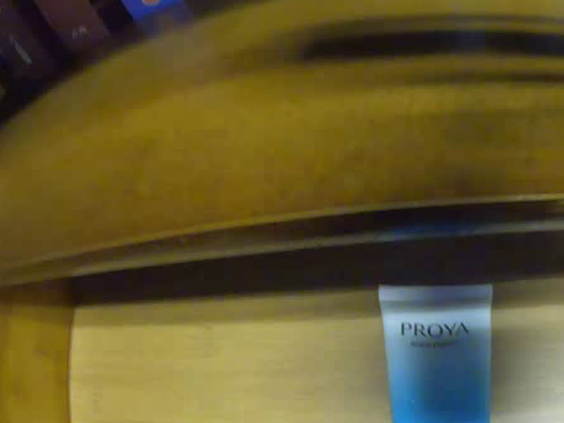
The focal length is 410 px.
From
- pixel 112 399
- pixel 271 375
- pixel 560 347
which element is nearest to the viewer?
pixel 560 347

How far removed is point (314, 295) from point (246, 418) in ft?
0.24

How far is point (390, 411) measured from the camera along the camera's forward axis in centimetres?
14.5

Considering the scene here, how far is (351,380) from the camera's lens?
158 millimetres

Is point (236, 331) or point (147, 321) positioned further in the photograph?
point (147, 321)

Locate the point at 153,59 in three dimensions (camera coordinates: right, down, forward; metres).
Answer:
(-0.061, -0.073, 0.156)

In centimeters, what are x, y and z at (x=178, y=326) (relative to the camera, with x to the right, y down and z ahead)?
(-5.9, 6.5, 21.0)

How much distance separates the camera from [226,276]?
0.21m

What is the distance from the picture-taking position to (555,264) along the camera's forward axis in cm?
14.5

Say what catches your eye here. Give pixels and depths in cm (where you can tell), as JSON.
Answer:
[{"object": "countertop", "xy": [395, 142]}, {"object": "blue tube", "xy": [439, 418], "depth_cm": 10.7}]

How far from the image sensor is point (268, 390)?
0.565 ft

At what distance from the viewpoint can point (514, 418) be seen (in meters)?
0.12

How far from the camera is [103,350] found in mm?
230

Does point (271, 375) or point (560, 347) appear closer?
point (560, 347)

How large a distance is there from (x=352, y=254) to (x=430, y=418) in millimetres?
95

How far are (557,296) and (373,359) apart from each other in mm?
85

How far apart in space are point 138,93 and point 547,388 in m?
0.20

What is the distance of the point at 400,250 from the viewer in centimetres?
17.8
